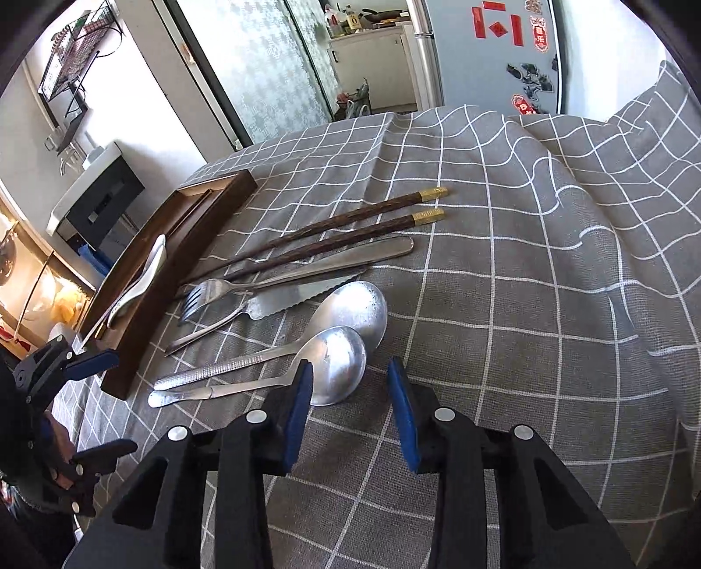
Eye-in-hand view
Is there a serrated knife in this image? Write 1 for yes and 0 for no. 1
